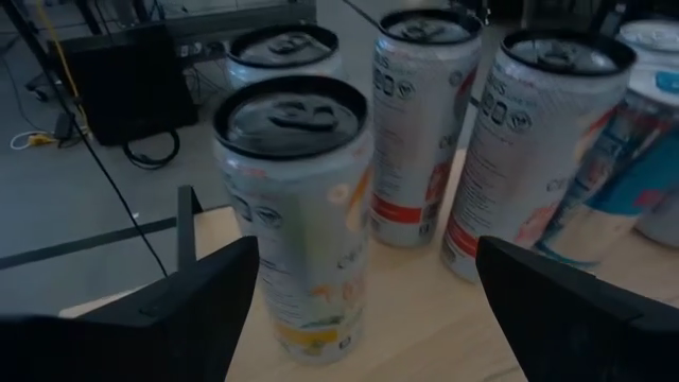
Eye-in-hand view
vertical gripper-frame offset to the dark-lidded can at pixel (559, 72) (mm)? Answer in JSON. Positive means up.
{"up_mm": 55}
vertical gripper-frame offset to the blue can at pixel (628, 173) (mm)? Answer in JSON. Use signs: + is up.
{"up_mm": 4}
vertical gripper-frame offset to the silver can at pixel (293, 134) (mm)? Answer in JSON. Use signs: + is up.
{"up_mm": 36}
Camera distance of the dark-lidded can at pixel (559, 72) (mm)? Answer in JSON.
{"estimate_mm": 137}
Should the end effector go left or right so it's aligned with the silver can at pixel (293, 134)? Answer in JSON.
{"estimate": "left"}
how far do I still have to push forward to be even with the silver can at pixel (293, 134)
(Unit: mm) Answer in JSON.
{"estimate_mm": 13}
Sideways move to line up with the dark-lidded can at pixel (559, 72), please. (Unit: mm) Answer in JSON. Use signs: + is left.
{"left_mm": -78}
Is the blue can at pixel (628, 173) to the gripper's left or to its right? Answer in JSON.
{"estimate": "right"}
